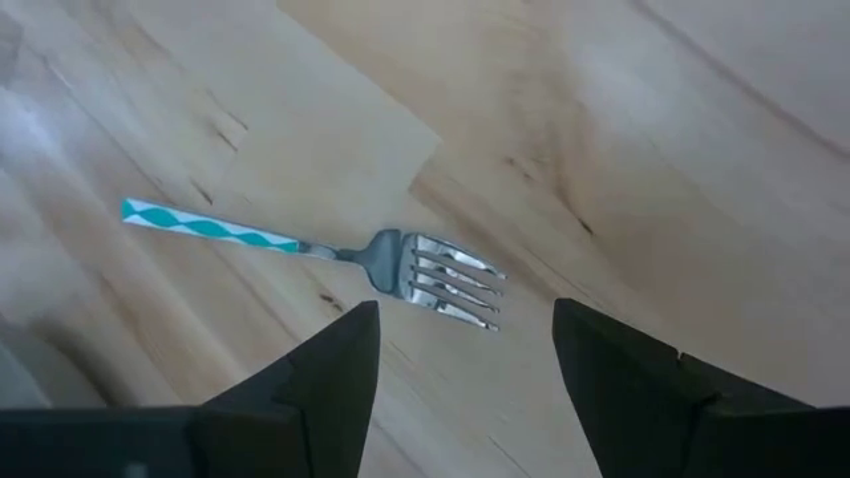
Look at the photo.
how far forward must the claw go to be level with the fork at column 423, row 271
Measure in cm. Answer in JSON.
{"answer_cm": 3.3}

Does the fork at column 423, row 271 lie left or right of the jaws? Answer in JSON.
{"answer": "left"}

